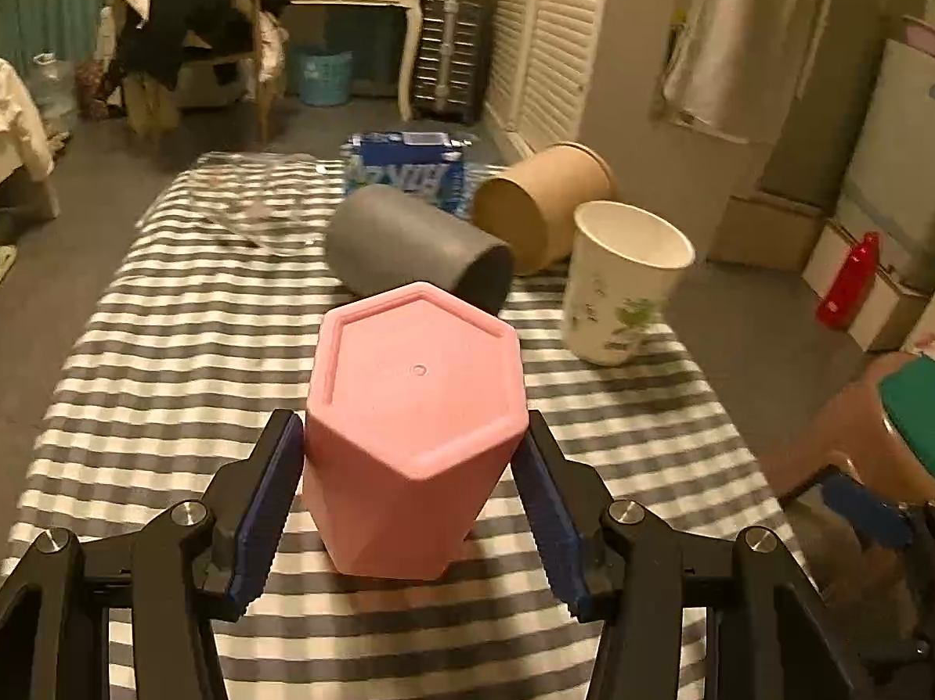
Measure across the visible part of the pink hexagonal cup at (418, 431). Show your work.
True span ≈ 4.9 cm
Opposite edges: (304, 423), (521, 439)
Span in pixels = sqrt((521 - 304)^2 + (439 - 423)^2) = 218 px
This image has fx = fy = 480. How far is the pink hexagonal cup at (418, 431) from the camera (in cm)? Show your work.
Depth = focal length * true span / span in pixels = 480 * 4.9 / 218 = 10.8 cm
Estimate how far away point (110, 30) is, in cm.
197.3
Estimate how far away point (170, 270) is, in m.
0.313
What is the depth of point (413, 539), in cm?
12.2
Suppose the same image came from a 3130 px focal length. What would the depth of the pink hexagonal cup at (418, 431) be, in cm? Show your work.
Depth = focal length * true span / span in pixels = 3130 * 4.9 / 218 = 70.4 cm
